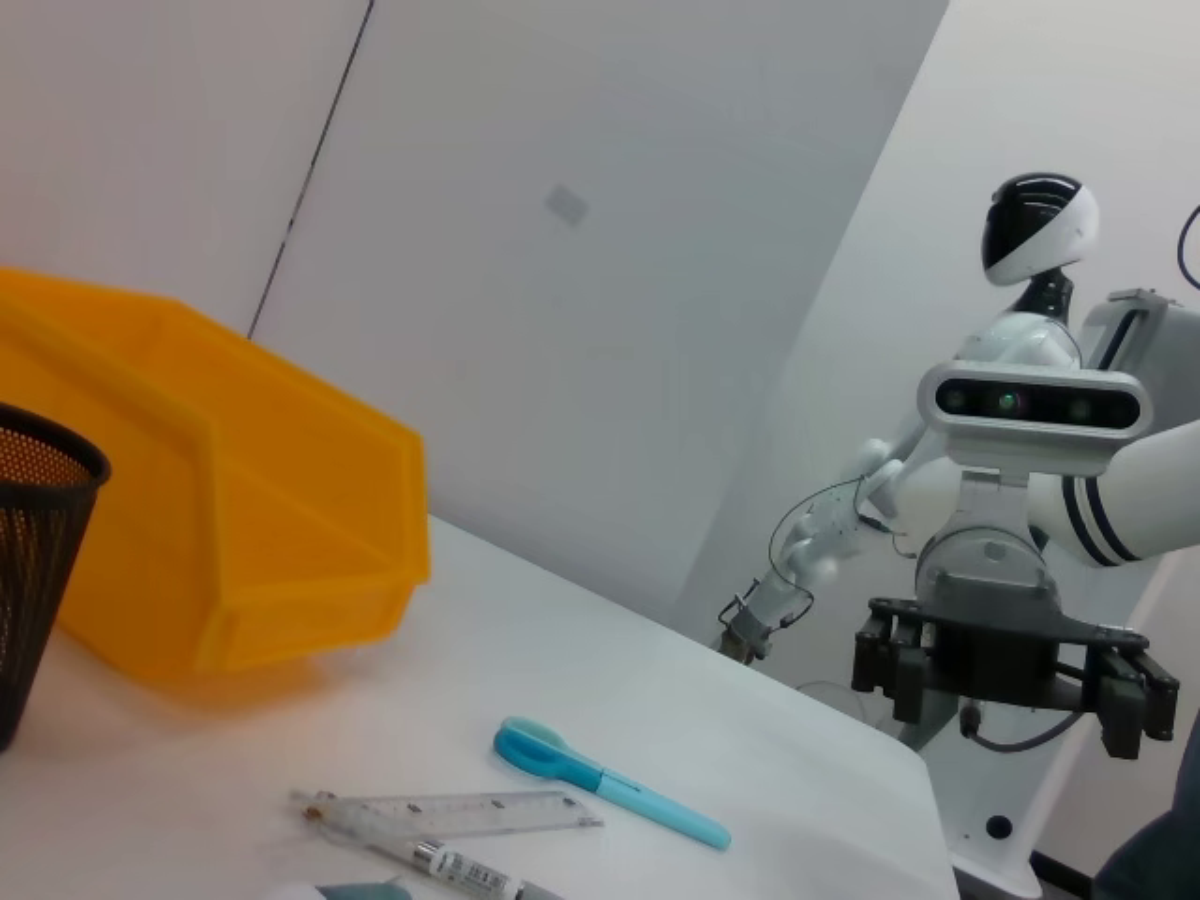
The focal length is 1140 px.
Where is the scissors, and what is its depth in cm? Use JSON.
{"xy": [602, 777], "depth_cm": 55.5}
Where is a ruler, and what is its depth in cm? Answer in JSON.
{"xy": [458, 810], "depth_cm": 47.2}
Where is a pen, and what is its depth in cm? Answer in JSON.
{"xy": [450, 867], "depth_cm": 43.0}
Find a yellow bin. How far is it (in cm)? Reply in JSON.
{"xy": [224, 524], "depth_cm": 45.0}
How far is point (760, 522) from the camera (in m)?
2.505
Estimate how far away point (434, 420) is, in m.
0.916
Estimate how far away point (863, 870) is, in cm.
59.6
